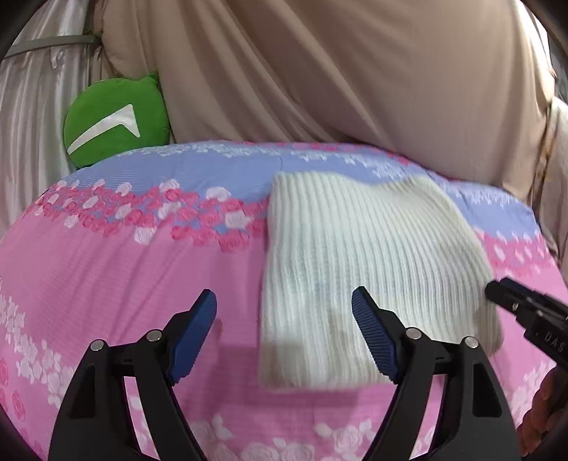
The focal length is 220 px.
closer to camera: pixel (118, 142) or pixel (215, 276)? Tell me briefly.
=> Pixel (215, 276) is closer to the camera.
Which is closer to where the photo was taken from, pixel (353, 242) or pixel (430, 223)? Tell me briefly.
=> Should be pixel (353, 242).
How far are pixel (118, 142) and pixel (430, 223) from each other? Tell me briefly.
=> Estimated: 645 mm.
